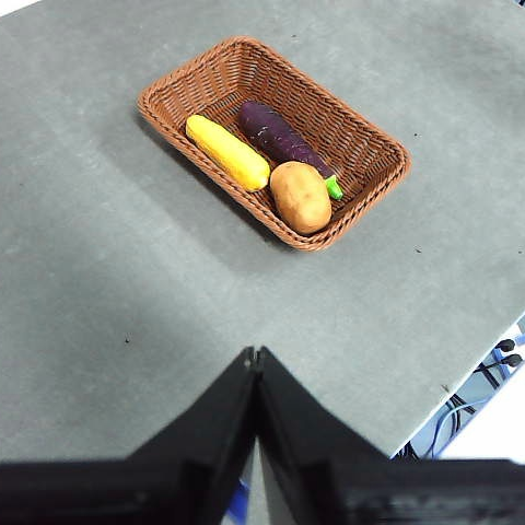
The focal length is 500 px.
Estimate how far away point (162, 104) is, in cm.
61.0
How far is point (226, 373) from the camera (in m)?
0.11
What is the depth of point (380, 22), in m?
0.80
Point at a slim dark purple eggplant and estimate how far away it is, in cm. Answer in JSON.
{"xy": [265, 128], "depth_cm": 62.8}
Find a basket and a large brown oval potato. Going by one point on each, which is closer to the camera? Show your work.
Basket: at (241, 70), depth ≈ 66.9 cm
Large brown oval potato: at (296, 185), depth ≈ 55.8 cm
Compare the depths: 55.8 < 66.9
Answer: large brown oval potato
